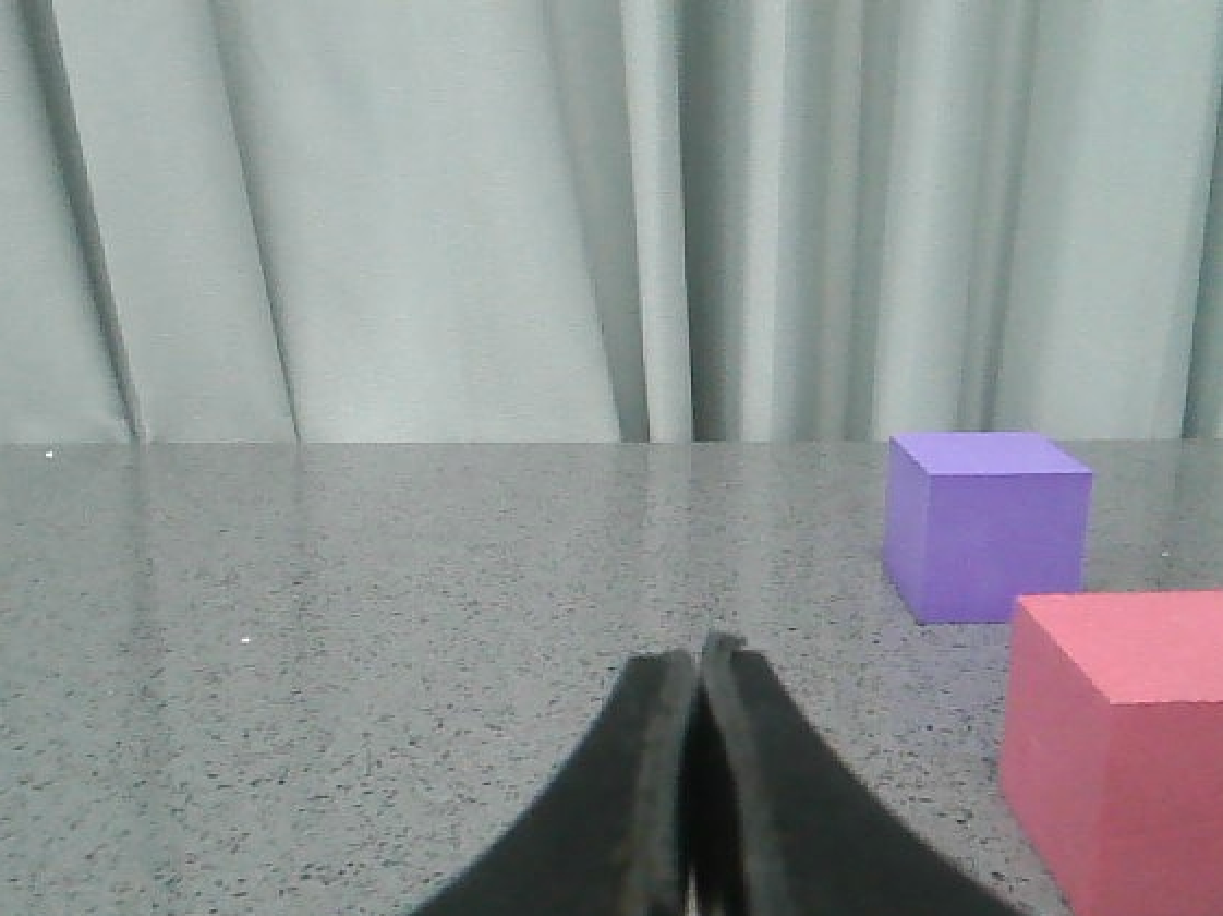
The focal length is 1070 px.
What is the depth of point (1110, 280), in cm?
64.9
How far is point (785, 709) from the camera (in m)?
0.099
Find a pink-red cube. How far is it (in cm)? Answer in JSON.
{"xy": [1182, 751], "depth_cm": 23.5}
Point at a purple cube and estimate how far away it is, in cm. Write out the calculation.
Position in the image: (984, 507)
Edge pixels: (886, 527), (1084, 527)
Size in the image = 1084 − 886 = 198 px
Real size ≈ 8.0 cm
Depth = focal length × real size / size in the image = 1070 × 8.0 / 198 = 43.2 cm
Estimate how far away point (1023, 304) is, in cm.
67.8
